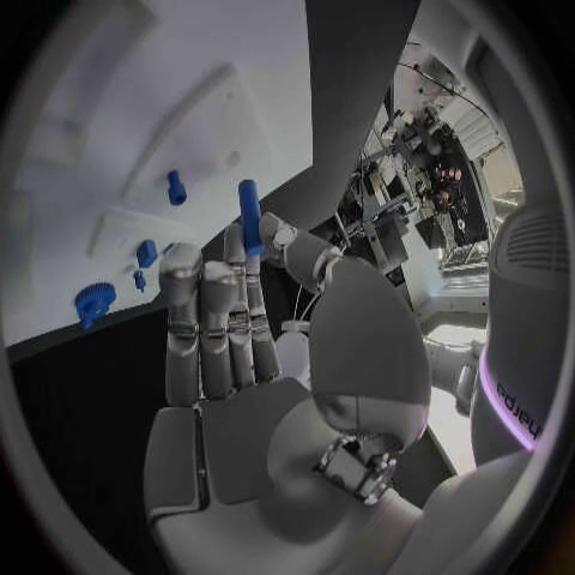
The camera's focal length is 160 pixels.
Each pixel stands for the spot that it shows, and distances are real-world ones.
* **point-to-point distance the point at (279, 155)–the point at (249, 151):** 0.041 meters
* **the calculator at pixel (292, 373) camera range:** not visible
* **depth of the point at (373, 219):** 1.086 meters
